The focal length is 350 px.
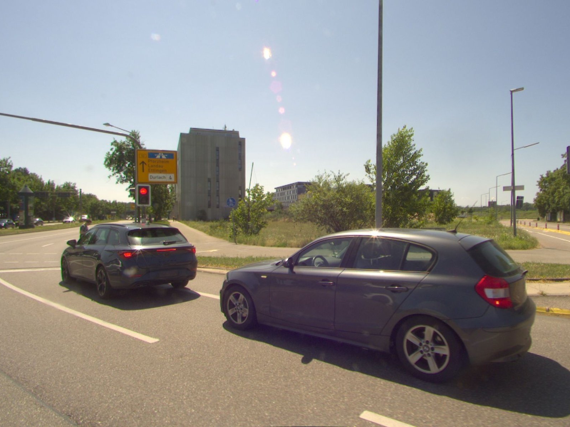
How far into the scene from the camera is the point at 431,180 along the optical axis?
1747 centimetres

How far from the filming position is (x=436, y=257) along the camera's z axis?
11.0 ft

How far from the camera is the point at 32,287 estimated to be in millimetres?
8448

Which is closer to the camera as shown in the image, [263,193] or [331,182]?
[331,182]

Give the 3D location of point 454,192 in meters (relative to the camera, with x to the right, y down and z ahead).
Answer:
(23.64, -2.80, 47.36)

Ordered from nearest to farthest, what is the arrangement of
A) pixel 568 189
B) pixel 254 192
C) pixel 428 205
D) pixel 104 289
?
pixel 104 289 → pixel 428 205 → pixel 254 192 → pixel 568 189

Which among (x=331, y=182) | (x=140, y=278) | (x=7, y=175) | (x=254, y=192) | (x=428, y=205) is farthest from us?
(x=7, y=175)

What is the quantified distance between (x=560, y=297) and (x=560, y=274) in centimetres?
248

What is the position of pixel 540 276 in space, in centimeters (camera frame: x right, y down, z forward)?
(640, 152, 838)

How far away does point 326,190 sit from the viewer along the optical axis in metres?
18.0

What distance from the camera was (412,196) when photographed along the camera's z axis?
58.6 ft

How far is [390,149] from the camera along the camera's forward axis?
1826 cm

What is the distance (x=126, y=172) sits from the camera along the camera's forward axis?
37.2 meters

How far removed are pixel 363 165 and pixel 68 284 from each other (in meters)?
14.2

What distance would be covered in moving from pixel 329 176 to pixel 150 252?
14.1 metres

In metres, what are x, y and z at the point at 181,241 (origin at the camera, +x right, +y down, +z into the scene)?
(-2.11, 0.56, 7.32)

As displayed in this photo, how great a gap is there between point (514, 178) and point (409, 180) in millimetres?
6162

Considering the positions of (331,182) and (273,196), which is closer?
(331,182)

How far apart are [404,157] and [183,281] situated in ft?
46.4

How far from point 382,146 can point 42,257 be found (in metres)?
14.9

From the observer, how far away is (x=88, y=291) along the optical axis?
25.7 feet

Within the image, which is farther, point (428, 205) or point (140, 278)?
point (428, 205)

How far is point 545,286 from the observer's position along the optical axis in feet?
25.8
